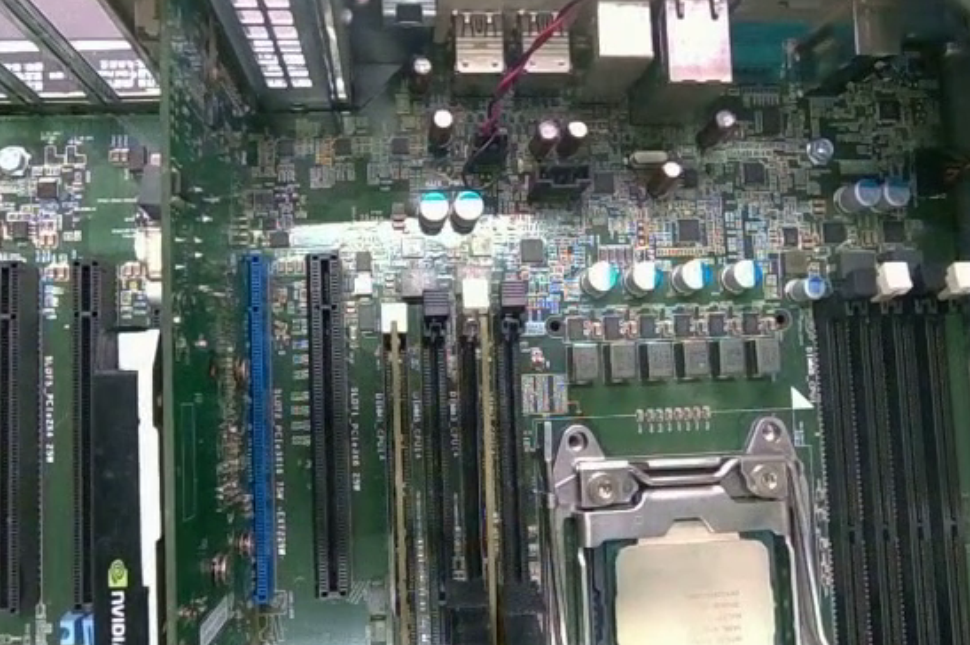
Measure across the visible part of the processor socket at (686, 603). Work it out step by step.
Actual span ≈ 4.3 cm
Edge pixels: (616, 605), (774, 601)
Span in pixels = √((774 − 616)² + (605 − 601)²) = 158 px
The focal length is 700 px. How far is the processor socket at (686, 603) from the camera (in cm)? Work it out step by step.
Depth = focal length × actual span / span in pixels = 700 × 4.3 / 158 = 19.1 cm
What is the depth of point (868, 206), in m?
0.198
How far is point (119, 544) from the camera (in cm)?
11.9
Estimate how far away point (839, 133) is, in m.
0.208
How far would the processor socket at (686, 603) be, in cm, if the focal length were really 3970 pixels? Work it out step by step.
Depth = focal length × actual span / span in pixels = 3970 × 4.3 / 158 = 108.0 cm
